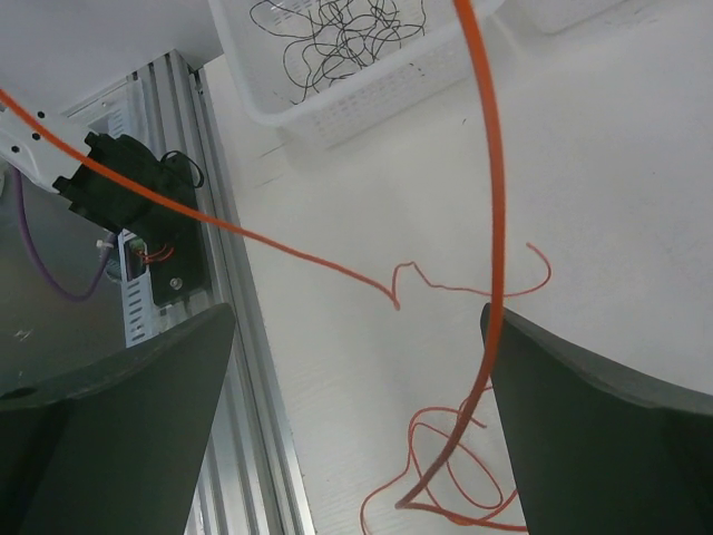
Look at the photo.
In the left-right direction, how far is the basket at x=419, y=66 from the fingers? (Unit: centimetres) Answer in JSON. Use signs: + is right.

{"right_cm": 6.0}

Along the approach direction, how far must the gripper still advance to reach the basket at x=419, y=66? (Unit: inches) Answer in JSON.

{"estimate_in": 13.2}

